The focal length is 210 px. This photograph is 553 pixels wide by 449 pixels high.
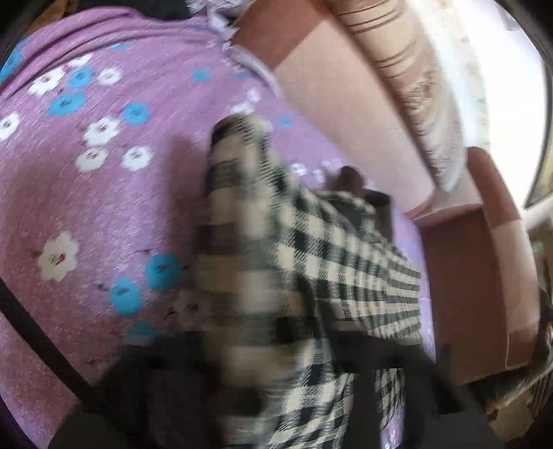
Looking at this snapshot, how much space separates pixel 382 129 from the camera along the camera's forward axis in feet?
1.234

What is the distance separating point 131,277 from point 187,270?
0.035 meters

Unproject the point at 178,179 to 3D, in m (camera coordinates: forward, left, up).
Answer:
(0.130, 0.065, 0.035)

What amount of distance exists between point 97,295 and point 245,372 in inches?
3.13

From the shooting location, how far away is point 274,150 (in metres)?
0.222

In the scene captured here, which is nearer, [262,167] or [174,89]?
[262,167]

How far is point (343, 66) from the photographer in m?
0.269

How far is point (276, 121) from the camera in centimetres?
25.0

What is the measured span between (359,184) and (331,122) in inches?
6.89

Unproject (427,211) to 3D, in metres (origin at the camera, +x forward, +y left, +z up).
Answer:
(0.698, -0.617, 0.084)

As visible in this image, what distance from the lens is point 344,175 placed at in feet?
0.887

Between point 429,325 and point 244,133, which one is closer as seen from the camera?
point 244,133

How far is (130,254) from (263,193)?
7.8 cm

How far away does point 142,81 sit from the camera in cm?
12.0

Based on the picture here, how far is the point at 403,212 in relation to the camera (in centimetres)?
66.0

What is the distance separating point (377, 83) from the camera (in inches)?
11.58

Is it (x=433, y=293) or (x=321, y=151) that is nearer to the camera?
(x=321, y=151)

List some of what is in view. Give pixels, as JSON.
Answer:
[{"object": "purple flowered bedspread", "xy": [86, 180]}]
